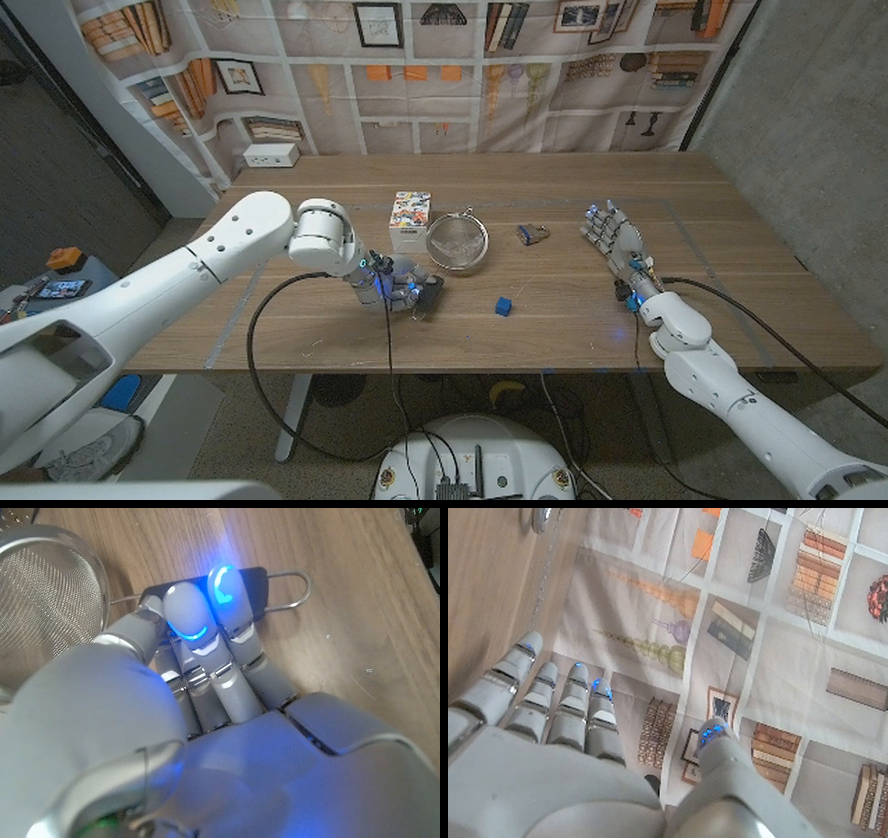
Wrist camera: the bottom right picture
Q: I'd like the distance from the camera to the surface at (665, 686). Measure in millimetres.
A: Approximately 610 mm
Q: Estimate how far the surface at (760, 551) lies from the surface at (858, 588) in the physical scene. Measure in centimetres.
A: Approximately 23.6 cm
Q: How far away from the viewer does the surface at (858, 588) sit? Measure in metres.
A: Approximately 0.751 m
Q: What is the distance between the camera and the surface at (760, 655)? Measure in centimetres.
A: Approximately 68.3 cm
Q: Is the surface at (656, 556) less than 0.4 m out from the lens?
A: No
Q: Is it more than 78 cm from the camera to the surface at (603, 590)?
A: No
